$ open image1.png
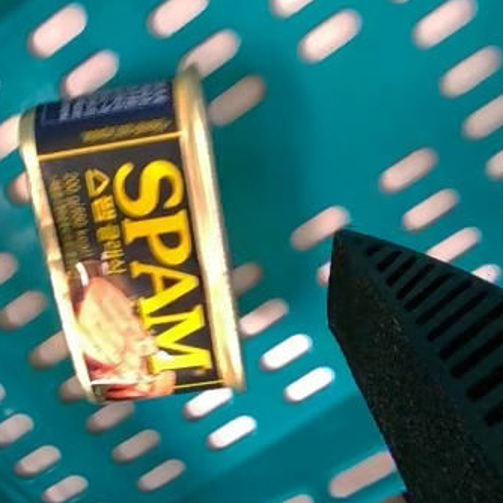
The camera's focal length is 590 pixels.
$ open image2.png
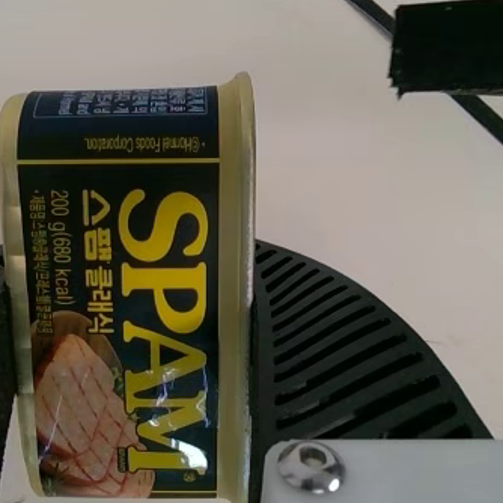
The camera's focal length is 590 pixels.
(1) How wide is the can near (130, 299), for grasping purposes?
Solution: The can near (130, 299) is approximately 4.5cm in width.
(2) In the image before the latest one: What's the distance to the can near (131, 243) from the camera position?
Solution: The distance from the camera to the can near (131, 243) is 16.2cm.
